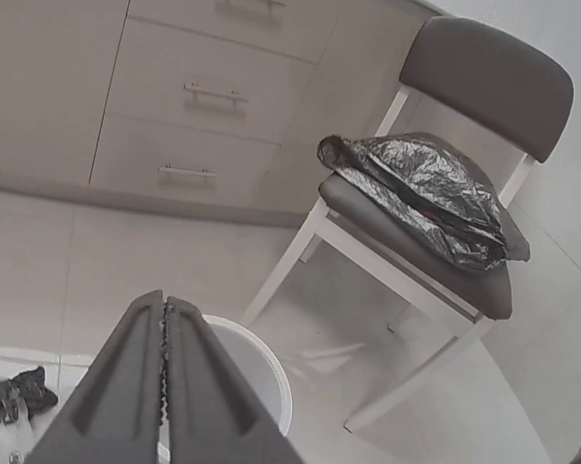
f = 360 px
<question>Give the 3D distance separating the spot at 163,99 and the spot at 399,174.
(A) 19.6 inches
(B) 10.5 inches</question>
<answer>(A)</answer>
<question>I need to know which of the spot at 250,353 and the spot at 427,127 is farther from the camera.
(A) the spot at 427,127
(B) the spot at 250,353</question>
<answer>(A)</answer>
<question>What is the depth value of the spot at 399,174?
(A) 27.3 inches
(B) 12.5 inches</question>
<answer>(A)</answer>
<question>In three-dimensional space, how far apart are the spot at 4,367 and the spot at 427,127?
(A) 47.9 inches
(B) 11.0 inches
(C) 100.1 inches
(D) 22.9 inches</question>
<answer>(A)</answer>
